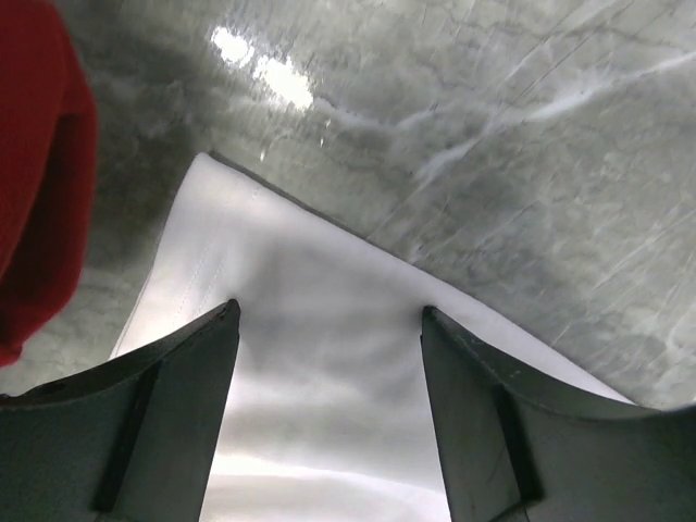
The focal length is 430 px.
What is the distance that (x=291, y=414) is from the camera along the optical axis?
0.547ft

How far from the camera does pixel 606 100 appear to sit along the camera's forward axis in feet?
0.424

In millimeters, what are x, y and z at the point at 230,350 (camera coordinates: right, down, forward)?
(-38, 28, 139)

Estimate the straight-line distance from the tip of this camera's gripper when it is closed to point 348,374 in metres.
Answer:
0.028

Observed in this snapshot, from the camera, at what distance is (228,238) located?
0.146 m

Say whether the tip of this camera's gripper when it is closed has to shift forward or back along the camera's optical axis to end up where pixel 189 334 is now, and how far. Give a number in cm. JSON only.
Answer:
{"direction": "back", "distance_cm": 3.8}

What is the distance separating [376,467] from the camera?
17.4cm

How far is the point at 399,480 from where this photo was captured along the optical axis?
0.576 feet

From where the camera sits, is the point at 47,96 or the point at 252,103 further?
the point at 252,103

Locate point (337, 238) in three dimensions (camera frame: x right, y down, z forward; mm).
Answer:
(-3, -8, 145)

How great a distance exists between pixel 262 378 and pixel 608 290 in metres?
0.130

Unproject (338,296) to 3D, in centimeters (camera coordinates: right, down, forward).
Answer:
(-0.3, 1.2, 15.1)

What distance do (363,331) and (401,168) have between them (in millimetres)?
59

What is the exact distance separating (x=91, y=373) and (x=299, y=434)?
3.93 inches

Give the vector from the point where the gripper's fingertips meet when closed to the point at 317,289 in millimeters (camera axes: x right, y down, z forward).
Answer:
(-4, -9, 1)

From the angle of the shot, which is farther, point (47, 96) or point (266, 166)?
point (266, 166)

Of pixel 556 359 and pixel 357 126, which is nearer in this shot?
pixel 357 126

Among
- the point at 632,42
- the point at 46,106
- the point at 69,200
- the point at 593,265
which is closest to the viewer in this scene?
the point at 46,106

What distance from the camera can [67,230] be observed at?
3.79 inches

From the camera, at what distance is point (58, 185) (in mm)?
86

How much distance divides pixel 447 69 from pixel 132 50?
9.5 cm

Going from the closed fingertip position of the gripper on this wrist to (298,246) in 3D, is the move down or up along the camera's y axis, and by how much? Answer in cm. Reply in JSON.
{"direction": "up", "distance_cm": 2.4}

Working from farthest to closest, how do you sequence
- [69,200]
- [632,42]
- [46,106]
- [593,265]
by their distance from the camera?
[593,265] > [632,42] > [69,200] > [46,106]

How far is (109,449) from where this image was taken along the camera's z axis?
7.0cm

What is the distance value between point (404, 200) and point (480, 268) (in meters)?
0.036

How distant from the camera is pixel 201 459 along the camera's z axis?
114 millimetres
